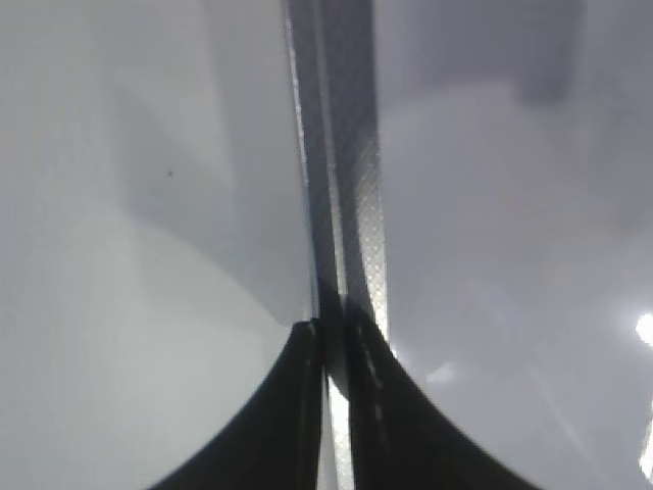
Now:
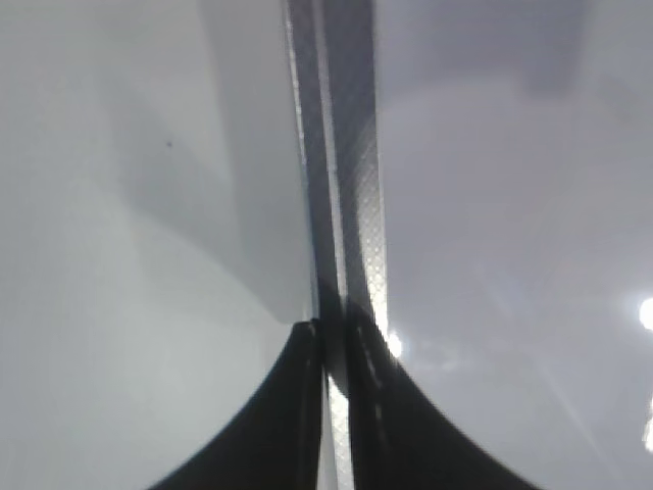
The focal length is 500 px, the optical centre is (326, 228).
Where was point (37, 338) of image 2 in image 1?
[37, 360]
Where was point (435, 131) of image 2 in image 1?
[429, 158]
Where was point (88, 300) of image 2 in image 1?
[88, 323]
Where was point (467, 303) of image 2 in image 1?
[463, 325]
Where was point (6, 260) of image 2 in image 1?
[8, 284]
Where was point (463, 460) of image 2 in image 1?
on the gripper
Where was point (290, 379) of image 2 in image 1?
on the gripper
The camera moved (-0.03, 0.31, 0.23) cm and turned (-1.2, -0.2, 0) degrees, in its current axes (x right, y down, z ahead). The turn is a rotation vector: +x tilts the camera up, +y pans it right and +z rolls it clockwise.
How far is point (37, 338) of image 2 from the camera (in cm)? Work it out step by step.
Same point in image 1: (37, 360)
Lens distortion: small
Corrected for the turn = (37, 360) rotated by (1.2, 0.2, 0) degrees = (41, 349)
Shift in y = 349 - 338 = 11 px
Pixels from centre = 349 - 228 = 121 px
Depth = (focal length * move down - pixels from centre * move ahead) / shift = (500 * 0.31 - 121 * 0.23) / 11 = (155 - 27.83) / 11 = 127.17 / 11 = 11.6 cm
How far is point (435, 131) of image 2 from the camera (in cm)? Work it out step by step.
Same point in image 1: (429, 158)
Lens distortion: small
Corrected for the turn = (429, 158) rotated by (1.2, 0.2, 0) degrees = (431, 147)
Shift in y = 147 - 131 = 16 px
Pixels from centre = 147 - 228 = -81 px
Depth = (focal length * move down - pixels from centre * move ahead) / shift = (500 * 0.31 - (-81) * 0.23) / 16 = (155 - (-18.63)) / 16 = 173.63 / 16 = 10.9 cm
